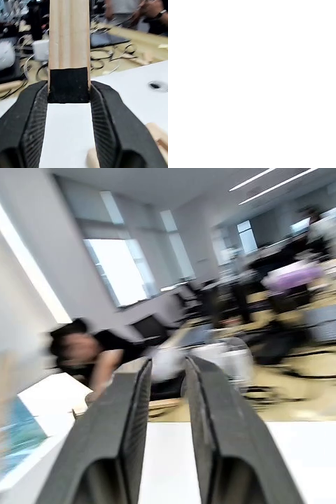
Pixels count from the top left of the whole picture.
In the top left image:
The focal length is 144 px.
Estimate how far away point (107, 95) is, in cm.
7.5
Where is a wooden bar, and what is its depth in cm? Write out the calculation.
Position in the image: (69, 19)
Edge pixels: (50, 32), (89, 32)
Size in the image = 89 − 50 = 39 px
Physical size ≈ 3.0 cm
Distance = focal length × physical size / size in the image = 144 × 3.0 / 39 = 11.1 cm
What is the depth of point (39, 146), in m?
0.071
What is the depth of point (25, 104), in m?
0.069
